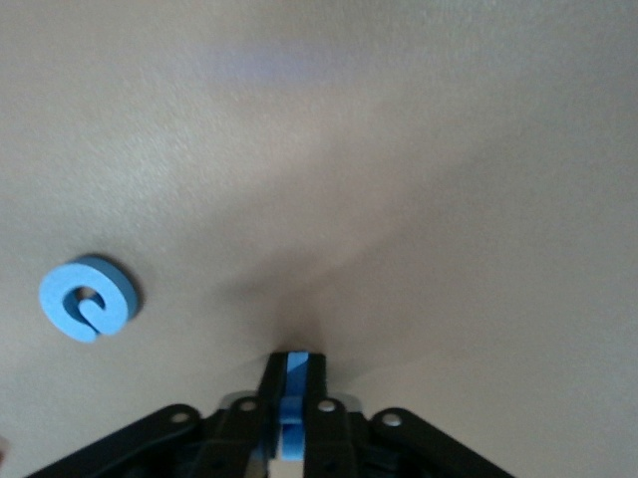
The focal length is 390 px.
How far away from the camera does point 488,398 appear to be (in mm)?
164

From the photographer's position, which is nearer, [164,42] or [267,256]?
[164,42]

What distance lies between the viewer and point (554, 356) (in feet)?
0.511

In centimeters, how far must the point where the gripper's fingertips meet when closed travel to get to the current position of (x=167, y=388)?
5.6

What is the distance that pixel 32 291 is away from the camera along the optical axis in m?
0.149

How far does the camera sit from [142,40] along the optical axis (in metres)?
0.117

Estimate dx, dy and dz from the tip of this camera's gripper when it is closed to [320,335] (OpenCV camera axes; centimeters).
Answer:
(1.0, -2.6, -1.1)

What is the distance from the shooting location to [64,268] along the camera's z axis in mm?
138

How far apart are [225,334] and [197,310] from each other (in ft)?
0.048

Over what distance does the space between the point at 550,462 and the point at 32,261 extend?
0.777 feet

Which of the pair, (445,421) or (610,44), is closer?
(610,44)

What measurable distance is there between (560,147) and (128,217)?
150 millimetres

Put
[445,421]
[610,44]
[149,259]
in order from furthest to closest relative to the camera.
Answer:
[445,421], [149,259], [610,44]

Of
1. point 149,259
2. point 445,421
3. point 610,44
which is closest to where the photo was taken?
point 610,44

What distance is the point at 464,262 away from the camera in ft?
0.465

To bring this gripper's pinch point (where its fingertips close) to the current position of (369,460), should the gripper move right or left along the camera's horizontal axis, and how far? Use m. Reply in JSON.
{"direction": "right", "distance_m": 0.024}

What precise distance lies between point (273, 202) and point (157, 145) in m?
0.043

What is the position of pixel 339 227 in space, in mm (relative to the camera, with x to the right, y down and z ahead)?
(6, -6, 138)

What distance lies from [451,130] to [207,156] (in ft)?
0.265

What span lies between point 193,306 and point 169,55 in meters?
0.089

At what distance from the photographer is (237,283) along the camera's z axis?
146 millimetres

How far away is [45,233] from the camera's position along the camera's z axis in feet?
0.461

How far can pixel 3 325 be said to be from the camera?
6.10 inches

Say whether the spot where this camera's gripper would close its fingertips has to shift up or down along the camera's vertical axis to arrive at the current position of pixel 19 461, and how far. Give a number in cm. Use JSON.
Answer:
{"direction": "down", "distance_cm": 4.1}

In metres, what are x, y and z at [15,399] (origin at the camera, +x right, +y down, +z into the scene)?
(-0.135, 0.069, 0.169)

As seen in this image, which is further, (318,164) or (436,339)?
(436,339)

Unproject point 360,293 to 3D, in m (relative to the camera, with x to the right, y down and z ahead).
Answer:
(0.014, 0.019, 0.147)
